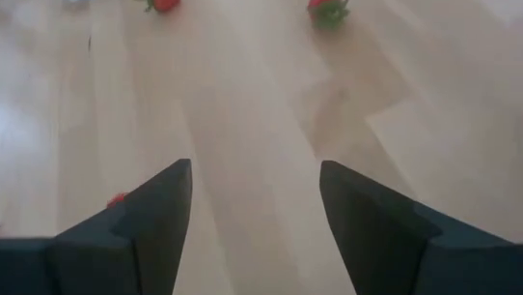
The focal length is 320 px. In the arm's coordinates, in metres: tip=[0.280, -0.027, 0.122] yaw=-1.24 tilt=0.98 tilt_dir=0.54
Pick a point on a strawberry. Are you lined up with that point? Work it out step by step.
Strawberry: at (326, 7)
Going straight down, the gripper lands at: (304, 255)
Error right in the picture ≈ 0.050 m
Error up in the picture ≈ 0.211 m
Picture right, in the arm's axes = (cos(yaw), sin(yaw)) = (cos(-1.24), sin(-1.24)) = (0.325, -0.946)
Picture up, in the arm's axes = (-sin(yaw), cos(yaw)) = (0.946, 0.325)
Move = error right × picture right + error up × picture up = 0.050 × (0.325, -0.946) + 0.211 × (0.946, 0.325) = (0.216, 0.021) m
New position = tip + move = (0.280, -0.027) + (0.216, 0.021) = (0.496, -0.006) m
Distance to move = √(0.216² + 0.021²) = 0.217 m
Lined up (within 0.02 m)? 0.217 ≥ 0.02, so no
